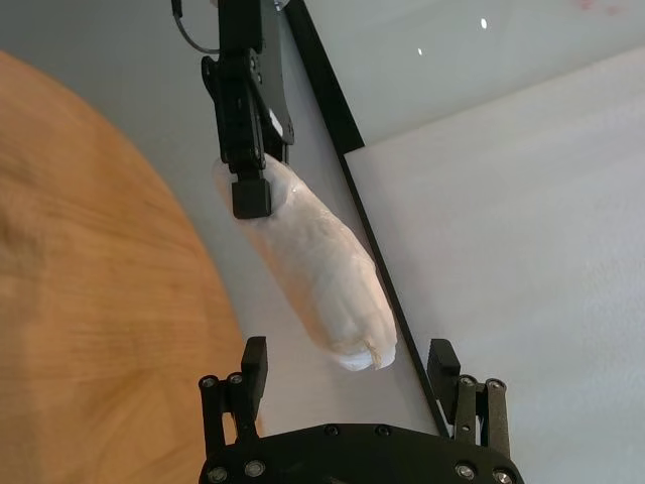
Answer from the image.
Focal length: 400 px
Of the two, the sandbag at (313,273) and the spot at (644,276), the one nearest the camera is the sandbag at (313,273).
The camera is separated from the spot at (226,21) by twenty-one centimetres.
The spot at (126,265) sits forty centimetres from the camera.
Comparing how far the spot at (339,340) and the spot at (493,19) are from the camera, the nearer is the spot at (339,340).
